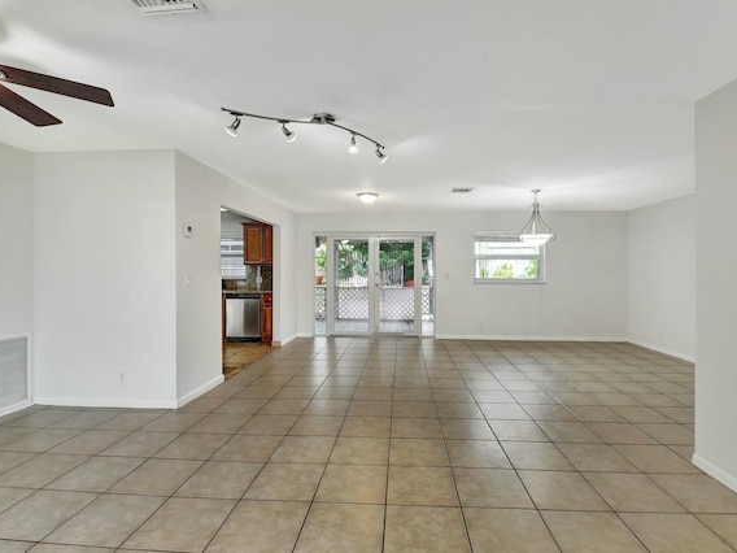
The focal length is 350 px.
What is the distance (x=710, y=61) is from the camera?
1754 mm

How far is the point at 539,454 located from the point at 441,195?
3.56 metres

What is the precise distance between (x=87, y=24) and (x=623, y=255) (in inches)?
291

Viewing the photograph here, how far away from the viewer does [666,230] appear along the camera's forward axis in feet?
16.9

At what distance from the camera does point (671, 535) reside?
1639 millimetres

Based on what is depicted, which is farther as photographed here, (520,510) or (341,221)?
(341,221)

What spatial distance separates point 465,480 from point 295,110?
104 inches

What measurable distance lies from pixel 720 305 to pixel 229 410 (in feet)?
12.4

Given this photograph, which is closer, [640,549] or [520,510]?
[640,549]

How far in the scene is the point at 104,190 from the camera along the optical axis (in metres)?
3.36

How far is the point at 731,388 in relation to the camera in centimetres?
194

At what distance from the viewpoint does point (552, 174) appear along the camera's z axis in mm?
3896

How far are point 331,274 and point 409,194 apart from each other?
2.50m

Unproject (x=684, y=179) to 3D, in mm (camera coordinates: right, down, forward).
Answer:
(3771, -1152, 3981)

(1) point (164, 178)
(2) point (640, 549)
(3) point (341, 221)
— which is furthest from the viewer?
(3) point (341, 221)

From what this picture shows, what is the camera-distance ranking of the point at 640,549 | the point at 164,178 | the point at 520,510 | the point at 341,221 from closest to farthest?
the point at 640,549, the point at 520,510, the point at 164,178, the point at 341,221

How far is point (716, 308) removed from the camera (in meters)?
2.04

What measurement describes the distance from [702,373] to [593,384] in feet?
6.15

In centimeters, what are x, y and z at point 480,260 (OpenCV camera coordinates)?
(213, -30, 649)

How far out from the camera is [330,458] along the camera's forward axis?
242cm

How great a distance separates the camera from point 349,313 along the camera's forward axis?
22.6ft

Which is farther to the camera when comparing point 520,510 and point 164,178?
point 164,178

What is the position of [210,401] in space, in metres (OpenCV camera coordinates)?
(-1.53, 1.23, 3.52)
